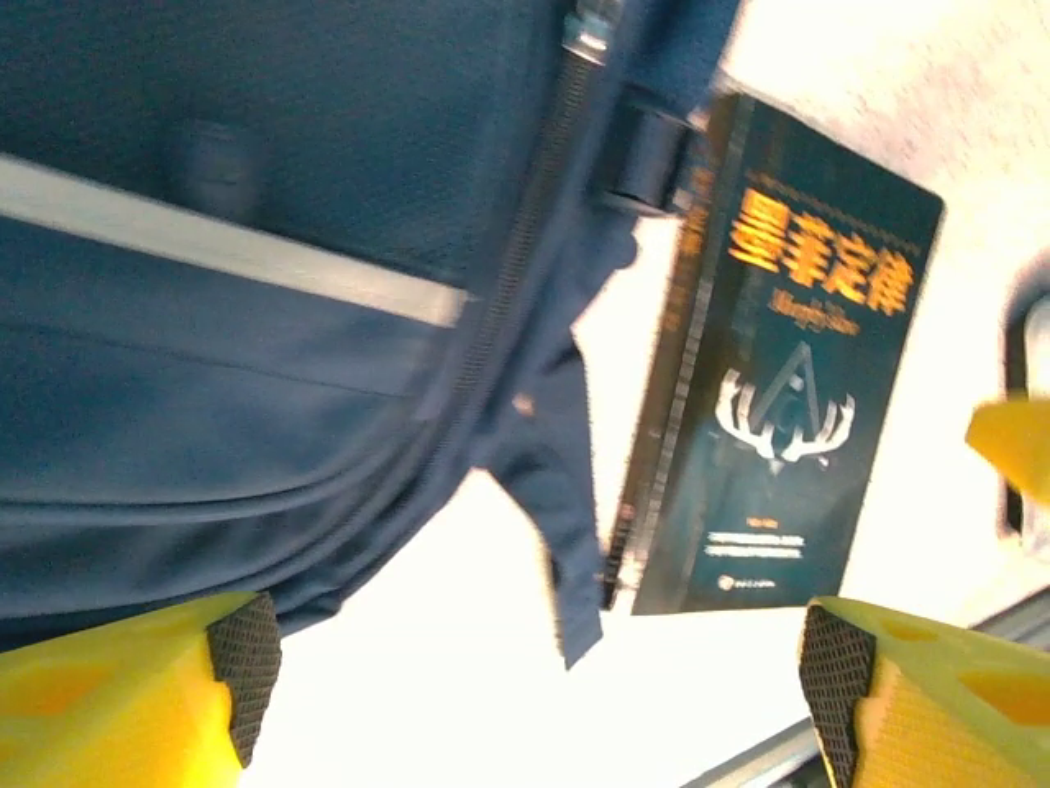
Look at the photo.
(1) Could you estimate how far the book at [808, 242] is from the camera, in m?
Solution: 0.268 m
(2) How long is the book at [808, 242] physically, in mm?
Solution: 207 mm
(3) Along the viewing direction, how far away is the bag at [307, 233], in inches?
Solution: 5.2 in
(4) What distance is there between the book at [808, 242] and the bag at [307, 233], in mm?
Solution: 216 mm
